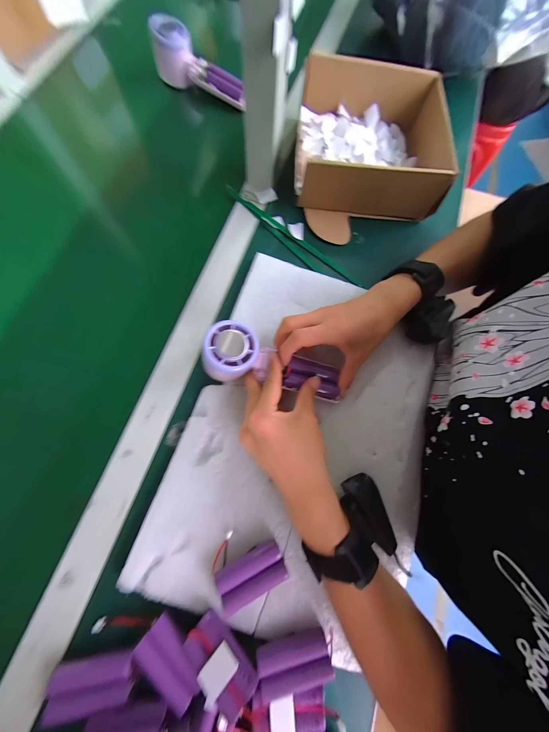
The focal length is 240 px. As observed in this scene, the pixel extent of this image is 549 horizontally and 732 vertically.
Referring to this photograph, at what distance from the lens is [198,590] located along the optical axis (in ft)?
0.773

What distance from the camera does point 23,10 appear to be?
376mm

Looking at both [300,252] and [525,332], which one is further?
[300,252]

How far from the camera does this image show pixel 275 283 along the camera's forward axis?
1.053 ft

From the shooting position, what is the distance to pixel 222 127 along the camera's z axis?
1.490 feet

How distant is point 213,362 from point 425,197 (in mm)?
375

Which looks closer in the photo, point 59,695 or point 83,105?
point 59,695

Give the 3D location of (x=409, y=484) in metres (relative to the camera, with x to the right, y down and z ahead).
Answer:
(0.152, 0.133, 0.267)

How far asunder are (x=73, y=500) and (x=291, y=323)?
512mm

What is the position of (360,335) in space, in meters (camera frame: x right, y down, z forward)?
(0.091, -0.032, 0.252)

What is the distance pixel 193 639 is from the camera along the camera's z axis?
21.2 centimetres

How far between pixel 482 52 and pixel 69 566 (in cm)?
97.4

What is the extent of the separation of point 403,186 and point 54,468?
742 mm

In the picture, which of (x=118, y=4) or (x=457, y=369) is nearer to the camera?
(x=457, y=369)

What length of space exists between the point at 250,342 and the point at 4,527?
48.6 cm

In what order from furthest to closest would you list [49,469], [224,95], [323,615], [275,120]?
[49,469]
[224,95]
[275,120]
[323,615]

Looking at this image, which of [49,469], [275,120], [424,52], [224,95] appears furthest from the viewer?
[424,52]

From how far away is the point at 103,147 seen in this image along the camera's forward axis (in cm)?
52.4

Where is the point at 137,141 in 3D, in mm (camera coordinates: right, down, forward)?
(-316, -516, 547)

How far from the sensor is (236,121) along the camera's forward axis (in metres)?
0.434

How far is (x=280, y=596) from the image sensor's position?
0.787 ft

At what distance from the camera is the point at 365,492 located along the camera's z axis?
0.232 m

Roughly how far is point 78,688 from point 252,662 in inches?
5.94
